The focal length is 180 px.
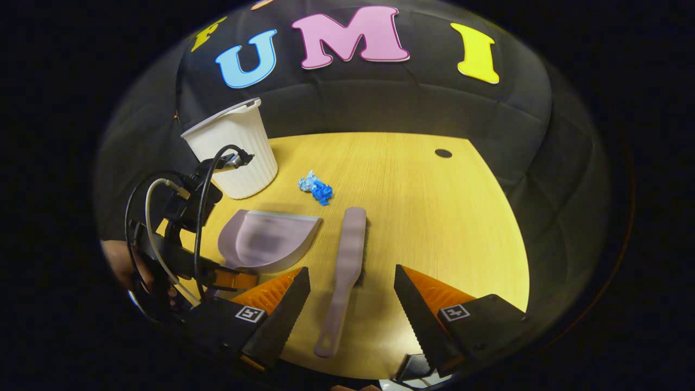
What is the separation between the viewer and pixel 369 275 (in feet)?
0.758

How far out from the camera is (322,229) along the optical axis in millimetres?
304

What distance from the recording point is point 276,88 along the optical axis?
17.89 inches

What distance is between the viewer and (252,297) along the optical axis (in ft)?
0.280

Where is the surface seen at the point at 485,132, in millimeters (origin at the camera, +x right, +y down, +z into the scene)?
(462, -256, 403)

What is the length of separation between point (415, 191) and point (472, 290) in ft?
0.814

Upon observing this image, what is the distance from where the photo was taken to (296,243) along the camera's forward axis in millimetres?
275

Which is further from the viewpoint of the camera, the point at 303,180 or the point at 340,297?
the point at 303,180

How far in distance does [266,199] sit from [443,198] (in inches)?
15.41

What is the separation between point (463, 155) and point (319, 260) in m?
0.494

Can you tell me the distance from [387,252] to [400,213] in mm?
91

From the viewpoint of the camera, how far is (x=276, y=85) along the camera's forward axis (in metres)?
0.444

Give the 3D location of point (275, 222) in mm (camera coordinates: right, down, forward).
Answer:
(-139, 49, 308)

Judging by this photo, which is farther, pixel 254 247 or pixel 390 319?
pixel 254 247

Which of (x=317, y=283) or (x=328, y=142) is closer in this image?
(x=317, y=283)

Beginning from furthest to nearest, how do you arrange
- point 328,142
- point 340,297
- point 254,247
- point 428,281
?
point 328,142
point 254,247
point 340,297
point 428,281

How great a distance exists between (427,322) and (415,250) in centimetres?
19.3

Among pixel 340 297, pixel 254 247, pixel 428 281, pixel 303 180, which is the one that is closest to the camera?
pixel 428 281

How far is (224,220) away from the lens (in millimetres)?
342

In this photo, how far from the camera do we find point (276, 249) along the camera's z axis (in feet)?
0.880

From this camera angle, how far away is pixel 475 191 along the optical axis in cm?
32.0

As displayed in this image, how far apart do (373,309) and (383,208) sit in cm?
20.1

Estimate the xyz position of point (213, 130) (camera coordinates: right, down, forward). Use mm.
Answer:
(-256, -149, 226)
